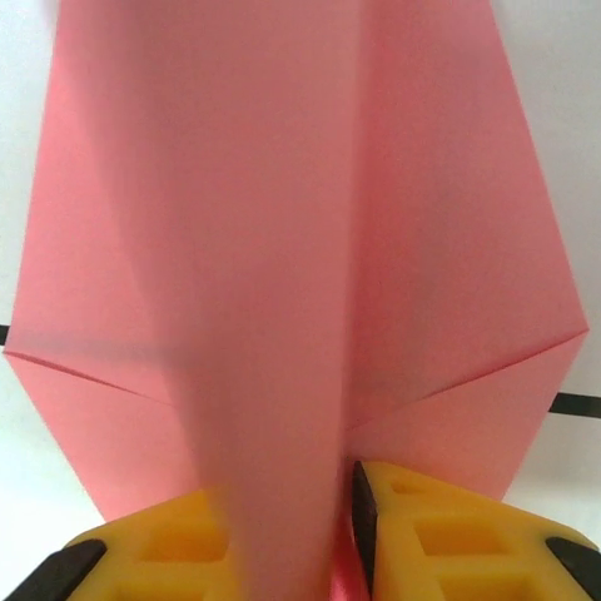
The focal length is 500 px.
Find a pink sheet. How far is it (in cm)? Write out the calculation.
Position in the image: (296, 263)
Endpoints: (16, 299), (577, 299)
Size in the image = 577 - 16 = 561 px
Real size ≈ 9.6 cm
Distance = focal length * real size / size in the image = 500 * 9.6 / 561 = 8.6 cm
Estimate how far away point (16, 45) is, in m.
0.08
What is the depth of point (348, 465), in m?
0.09
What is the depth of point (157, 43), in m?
0.07
